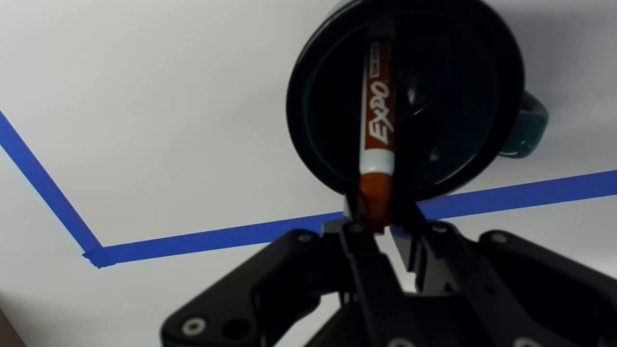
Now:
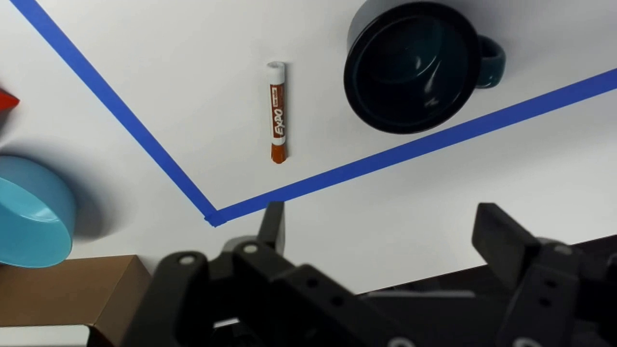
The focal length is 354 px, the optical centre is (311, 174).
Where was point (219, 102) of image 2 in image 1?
[117, 99]
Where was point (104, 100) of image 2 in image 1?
out of view
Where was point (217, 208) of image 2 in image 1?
[103, 244]
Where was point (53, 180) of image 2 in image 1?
out of view
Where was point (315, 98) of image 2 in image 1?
[257, 120]
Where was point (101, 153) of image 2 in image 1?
out of view
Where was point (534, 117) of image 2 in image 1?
[546, 205]
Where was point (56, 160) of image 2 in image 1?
out of view
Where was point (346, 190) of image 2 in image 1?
hidden
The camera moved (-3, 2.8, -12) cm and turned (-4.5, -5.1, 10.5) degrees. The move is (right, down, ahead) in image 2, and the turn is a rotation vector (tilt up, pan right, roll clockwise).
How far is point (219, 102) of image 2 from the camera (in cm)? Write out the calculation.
Match in image 1: (117, 99)
Lens distortion: small
Corrected for the turn = (117, 99) rotated by (4.5, 5.1, -10.5) degrees = (141, 107)
Shift in x = 141 − 219 = -78 px
Pixels from centre = 141 − 311 = -170 px
Depth = (focal length × move right − pixels from centre × move ahead) ÷ shift = (354 × (-3) − (-170) × (-12)) ÷ (-78) = (-1062 − 2040) ÷ (-78) = -3102 ÷ (-78) = 39.8 cm
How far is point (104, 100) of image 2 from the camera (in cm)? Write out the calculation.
Match in image 1: out of view, so can't triangulate
Depth ≈ 40.3 cm
